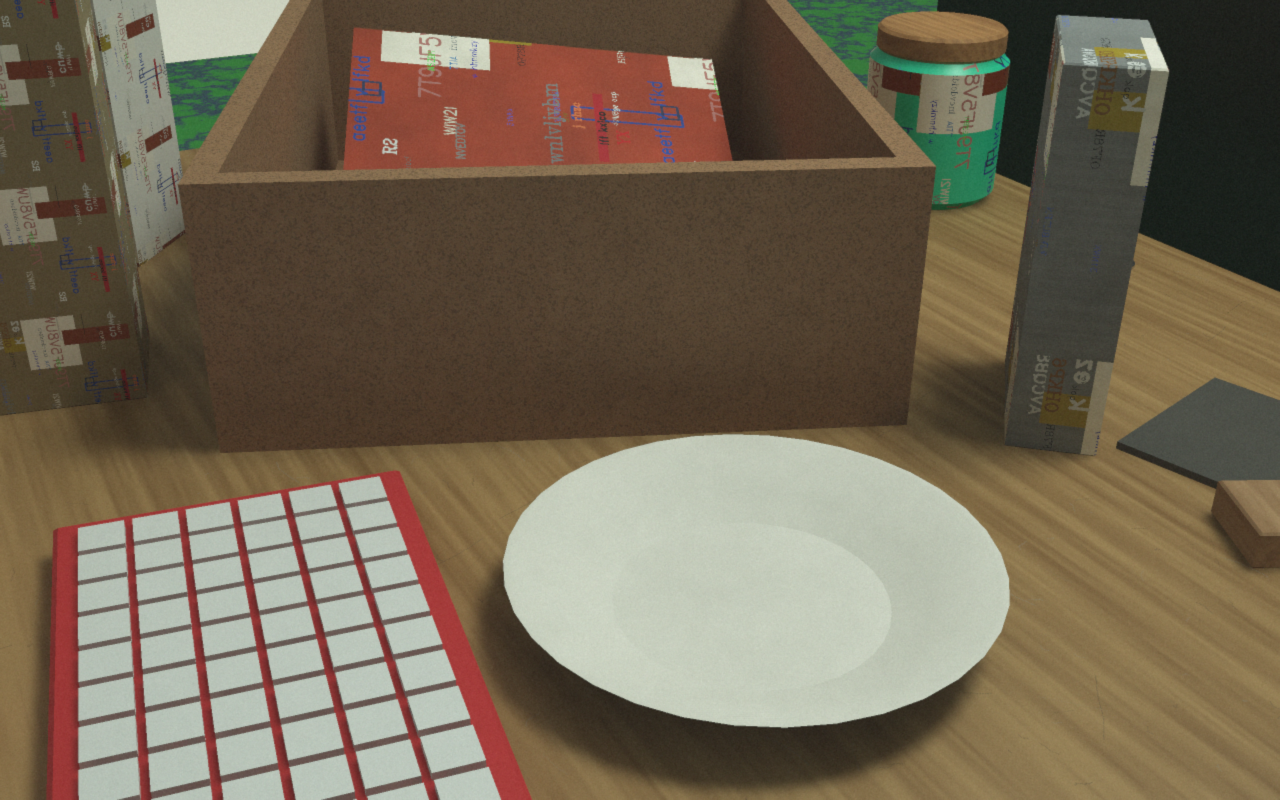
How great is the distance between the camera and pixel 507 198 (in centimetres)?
54.4

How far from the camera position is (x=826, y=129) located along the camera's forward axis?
68.8 cm

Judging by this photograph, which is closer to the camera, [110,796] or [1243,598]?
[110,796]

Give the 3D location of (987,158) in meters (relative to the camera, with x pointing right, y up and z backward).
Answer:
(0.215, 0.150, -0.848)

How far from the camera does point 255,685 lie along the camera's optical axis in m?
0.43

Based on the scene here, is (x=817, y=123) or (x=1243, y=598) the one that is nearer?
(x=1243, y=598)

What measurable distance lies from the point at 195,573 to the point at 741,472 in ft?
0.69

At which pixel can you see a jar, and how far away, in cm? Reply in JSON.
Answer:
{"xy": [945, 95], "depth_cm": 81.7}

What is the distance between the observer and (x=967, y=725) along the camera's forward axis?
43.7cm

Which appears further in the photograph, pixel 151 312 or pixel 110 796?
pixel 151 312

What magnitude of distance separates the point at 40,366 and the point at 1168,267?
594 mm

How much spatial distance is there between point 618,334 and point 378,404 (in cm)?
10.6

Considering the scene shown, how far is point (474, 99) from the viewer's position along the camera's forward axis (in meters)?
0.80

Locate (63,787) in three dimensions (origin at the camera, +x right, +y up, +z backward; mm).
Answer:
(-164, -111, -390)

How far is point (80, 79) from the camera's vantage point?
55.8 cm

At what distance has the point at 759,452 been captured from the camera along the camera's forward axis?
55.1cm

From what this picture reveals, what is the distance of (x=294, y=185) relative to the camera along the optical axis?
0.53m

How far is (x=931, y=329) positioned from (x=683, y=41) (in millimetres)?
314
